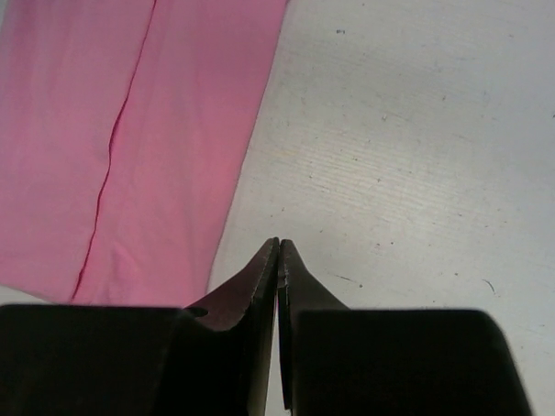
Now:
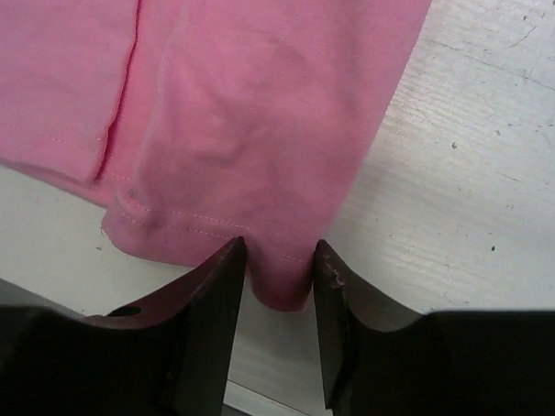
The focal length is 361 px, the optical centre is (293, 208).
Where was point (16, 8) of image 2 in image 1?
[36, 215]
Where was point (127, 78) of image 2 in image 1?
[89, 247]
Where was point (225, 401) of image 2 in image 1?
on the gripper
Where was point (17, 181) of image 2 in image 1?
[27, 300]
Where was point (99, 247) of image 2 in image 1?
hidden
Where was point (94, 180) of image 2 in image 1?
[71, 300]
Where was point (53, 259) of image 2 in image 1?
hidden
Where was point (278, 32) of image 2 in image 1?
[159, 231]
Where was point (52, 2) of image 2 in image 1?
[54, 212]
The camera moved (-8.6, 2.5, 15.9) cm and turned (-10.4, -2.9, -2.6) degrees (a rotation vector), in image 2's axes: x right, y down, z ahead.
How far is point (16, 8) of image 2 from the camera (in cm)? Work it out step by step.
Match in image 1: (36, 215)
Lens distortion: small
With the camera's turn undone = (36, 215) rotated by (10.4, 2.9, 2.6) degrees = (60, 139)
Disparity in y = 139 - 8 = 131 px
Pixels from centre = 139 - 208 = -69 px
Depth = (focal length × move down - pixels from centre × move ahead) / disparity = (361 × 2.5 - (-69) × 15.9) / 131 = (902.5 - (-1097.1)) / 131 = 1999.6 / 131 = 15.3 cm
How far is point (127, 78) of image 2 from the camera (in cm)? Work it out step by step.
Match in image 1: (89, 247)
Lens distortion: small
With the camera's turn undone = (89, 247) rotated by (10.4, 2.9, 2.6) degrees = (113, 172)
Disparity in y = 172 - 78 = 94 px
Pixels from centre = 172 - 208 = -36 px
Depth = (focal length × move down - pixels from centre × move ahead) / disparity = (361 × 2.5 - (-36) × 15.9) / 94 = (902.5 - (-572.4)) / 94 = 1474.9 / 94 = 15.7 cm
